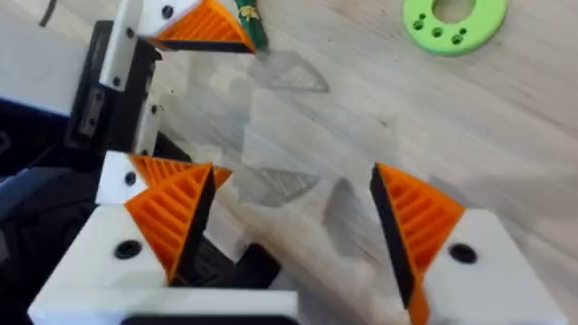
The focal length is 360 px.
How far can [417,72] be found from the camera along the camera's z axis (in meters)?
0.37

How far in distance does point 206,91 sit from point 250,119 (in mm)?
75

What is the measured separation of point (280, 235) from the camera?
1.391ft

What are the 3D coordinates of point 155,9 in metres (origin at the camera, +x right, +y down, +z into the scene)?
(-0.100, -0.115, 0.269)

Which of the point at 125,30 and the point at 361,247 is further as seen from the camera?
the point at 361,247

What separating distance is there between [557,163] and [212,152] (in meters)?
0.36

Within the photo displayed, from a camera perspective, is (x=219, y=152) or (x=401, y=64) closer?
(x=401, y=64)

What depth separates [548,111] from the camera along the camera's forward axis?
0.33m

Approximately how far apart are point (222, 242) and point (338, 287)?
0.15 metres

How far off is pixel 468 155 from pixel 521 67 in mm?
91

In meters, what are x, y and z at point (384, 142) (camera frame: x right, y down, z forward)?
(0.099, -0.021, 0.379)

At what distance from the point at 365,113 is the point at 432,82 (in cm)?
7.1

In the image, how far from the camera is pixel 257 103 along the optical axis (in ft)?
1.43

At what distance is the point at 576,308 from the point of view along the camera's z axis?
31.7 cm

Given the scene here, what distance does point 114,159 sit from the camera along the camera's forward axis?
0.27 m

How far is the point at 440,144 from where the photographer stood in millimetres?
359

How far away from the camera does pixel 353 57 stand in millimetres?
390

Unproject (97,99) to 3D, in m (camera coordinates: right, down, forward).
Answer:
(-0.142, -0.047, 0.267)

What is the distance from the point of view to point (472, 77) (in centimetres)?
34.8

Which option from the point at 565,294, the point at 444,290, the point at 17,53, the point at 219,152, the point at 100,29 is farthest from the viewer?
the point at 219,152

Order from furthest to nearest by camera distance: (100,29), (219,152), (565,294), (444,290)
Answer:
(219,152) → (565,294) → (100,29) → (444,290)

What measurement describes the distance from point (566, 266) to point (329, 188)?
223 mm
